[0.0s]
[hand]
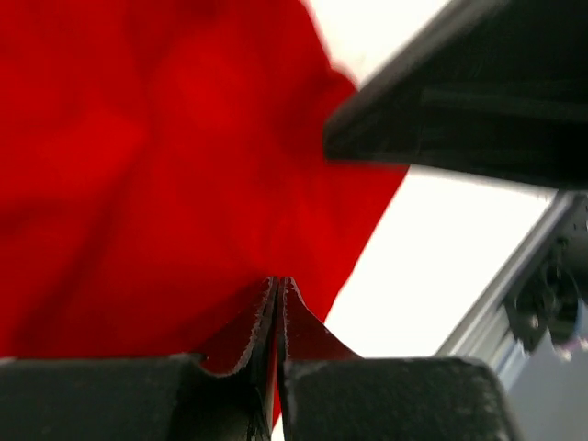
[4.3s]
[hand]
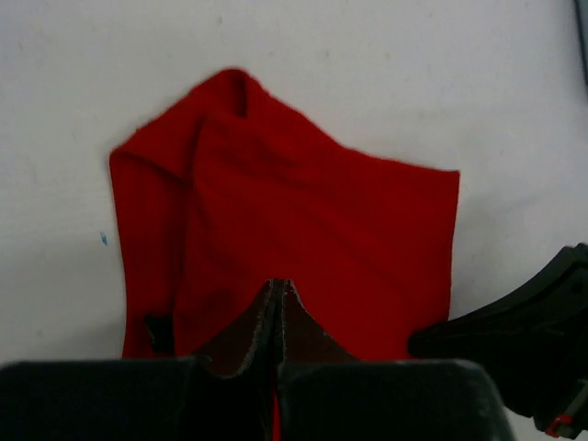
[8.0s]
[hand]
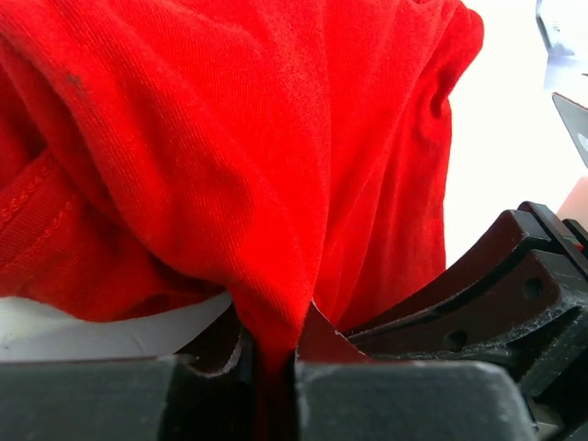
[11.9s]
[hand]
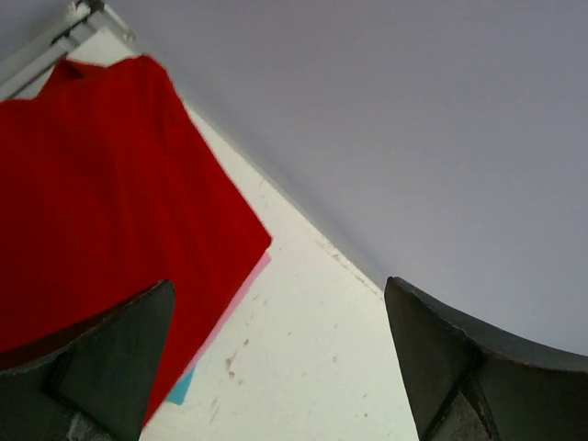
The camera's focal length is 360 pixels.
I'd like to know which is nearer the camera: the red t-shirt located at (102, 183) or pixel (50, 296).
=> Pixel (50, 296)
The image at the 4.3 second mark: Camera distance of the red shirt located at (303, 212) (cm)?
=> 22.3 cm
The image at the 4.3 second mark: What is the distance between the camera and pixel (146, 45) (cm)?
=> 18.6 cm
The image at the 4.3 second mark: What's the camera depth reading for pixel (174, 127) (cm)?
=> 18.9 cm
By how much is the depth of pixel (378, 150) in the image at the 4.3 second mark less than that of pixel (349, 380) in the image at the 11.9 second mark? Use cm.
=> 25.3 cm
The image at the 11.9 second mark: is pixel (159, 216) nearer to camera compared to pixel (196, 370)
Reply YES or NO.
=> YES
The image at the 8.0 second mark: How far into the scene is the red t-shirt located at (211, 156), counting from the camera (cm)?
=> 8.8 cm
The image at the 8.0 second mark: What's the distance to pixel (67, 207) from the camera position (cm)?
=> 9.3 cm
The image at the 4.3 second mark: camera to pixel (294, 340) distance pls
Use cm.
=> 8.3 cm
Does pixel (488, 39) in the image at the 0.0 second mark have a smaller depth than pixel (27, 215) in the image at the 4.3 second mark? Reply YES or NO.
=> YES
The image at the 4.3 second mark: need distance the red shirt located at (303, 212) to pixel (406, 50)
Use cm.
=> 17.8 cm
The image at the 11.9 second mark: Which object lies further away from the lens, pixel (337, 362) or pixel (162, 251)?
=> Pixel (337, 362)
